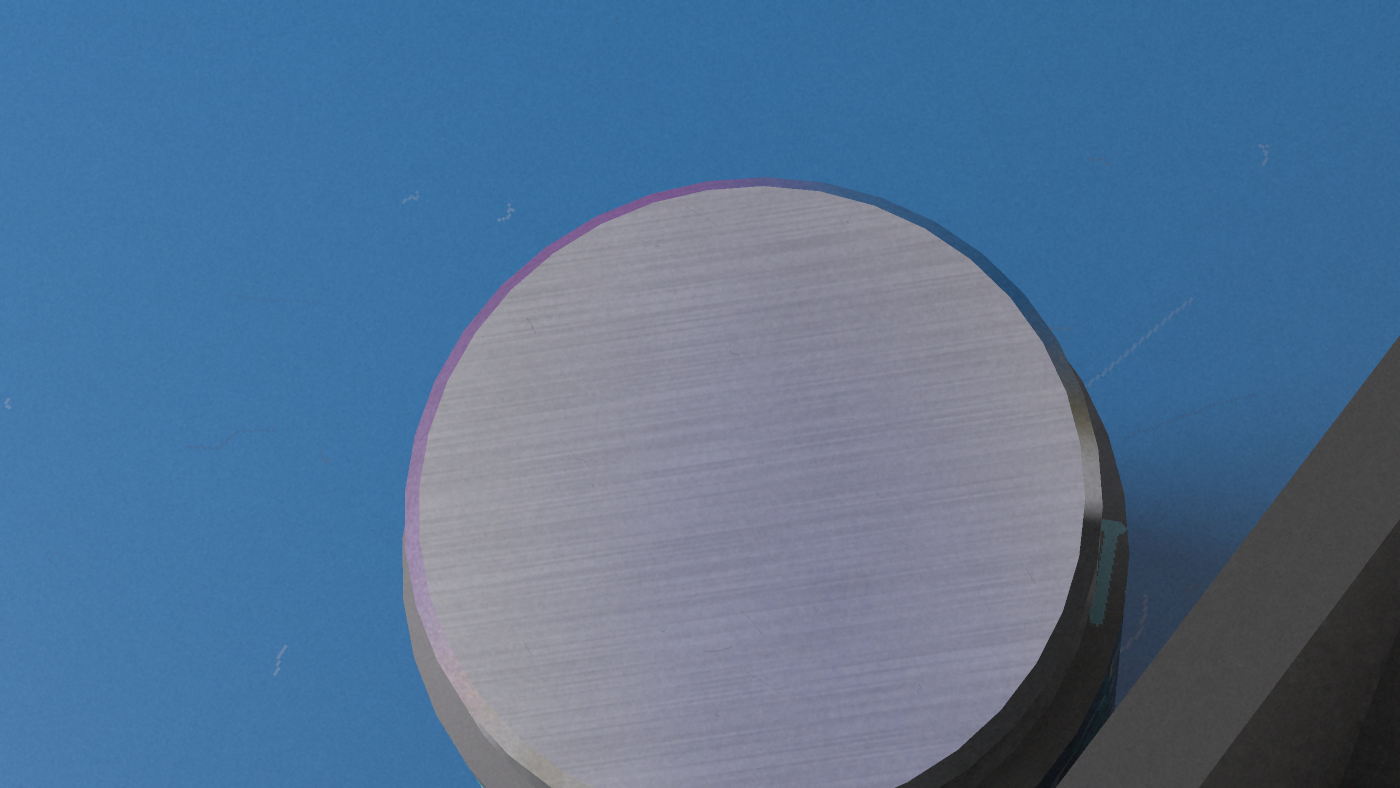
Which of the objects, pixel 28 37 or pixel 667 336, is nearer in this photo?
pixel 667 336

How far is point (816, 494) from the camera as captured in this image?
0.38m

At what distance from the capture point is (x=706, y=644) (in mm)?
374

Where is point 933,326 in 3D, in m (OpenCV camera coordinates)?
(0.027, -0.008, 0.384)

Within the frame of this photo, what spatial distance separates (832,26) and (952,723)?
192mm

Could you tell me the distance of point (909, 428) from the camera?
0.38 meters

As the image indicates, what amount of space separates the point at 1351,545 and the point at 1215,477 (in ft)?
0.59

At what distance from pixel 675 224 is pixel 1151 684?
0.10 metres

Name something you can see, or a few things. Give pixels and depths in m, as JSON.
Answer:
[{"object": "jar", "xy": [764, 510], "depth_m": 0.379}]

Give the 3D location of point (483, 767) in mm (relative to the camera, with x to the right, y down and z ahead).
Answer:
(-25, 43, 391)

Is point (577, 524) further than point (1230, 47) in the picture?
No

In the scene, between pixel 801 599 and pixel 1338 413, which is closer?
pixel 801 599

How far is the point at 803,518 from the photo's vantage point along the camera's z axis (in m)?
0.38

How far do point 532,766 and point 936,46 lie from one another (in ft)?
0.64

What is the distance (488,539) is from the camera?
380mm

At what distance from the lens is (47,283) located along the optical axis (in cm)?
53.2

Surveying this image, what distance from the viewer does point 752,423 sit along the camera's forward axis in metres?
0.38

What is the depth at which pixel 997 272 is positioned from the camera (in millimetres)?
387
